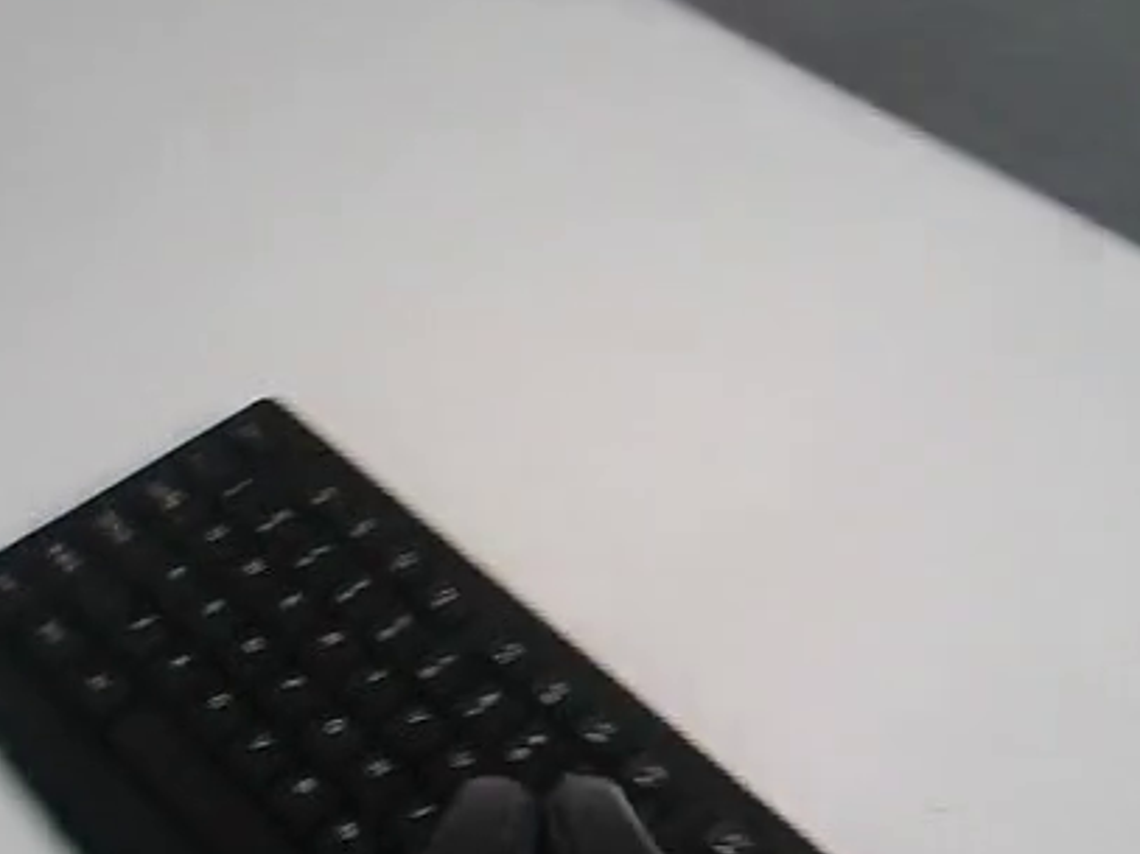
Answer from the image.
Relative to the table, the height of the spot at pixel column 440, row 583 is 2.3cm.
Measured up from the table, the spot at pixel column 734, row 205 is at 0.0cm.
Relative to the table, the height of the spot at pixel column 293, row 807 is 2.1cm.
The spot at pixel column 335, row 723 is 2.1cm above the table.
